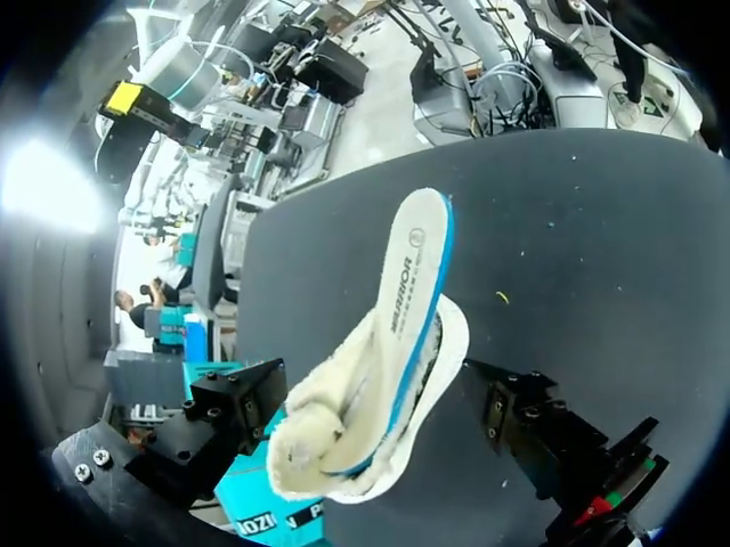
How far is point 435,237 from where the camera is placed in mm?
124

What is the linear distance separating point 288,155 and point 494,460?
7.714 feet

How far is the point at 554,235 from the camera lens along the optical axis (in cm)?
14.2

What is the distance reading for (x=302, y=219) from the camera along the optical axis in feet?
1.25

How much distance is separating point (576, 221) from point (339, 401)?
0.23m

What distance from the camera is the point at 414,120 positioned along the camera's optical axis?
0.79 meters

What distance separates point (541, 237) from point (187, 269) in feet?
9.18

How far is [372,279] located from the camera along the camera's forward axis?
0.26 m

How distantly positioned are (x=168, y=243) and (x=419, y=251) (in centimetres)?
287.5

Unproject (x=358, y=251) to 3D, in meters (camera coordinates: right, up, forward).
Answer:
(-0.016, 0.035, 0.280)

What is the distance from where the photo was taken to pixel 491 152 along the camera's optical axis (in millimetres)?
181

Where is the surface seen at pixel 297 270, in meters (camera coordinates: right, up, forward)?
(-0.120, 0.017, 0.370)

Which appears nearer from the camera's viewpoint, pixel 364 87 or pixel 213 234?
pixel 213 234

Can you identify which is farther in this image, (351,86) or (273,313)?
(351,86)

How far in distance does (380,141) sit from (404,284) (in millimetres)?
1487

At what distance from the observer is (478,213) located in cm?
18.8

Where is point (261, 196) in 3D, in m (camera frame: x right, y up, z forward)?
(-1.320, 1.005, 2.523)

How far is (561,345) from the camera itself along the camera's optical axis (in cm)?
13.0

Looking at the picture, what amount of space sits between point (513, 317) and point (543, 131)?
0.560 ft

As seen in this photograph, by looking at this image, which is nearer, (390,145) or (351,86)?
(390,145)

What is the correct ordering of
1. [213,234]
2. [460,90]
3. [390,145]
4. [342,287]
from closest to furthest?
[342,287] → [460,90] → [213,234] → [390,145]

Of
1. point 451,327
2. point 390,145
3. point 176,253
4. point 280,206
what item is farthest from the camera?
point 176,253

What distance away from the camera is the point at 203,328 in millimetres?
1082
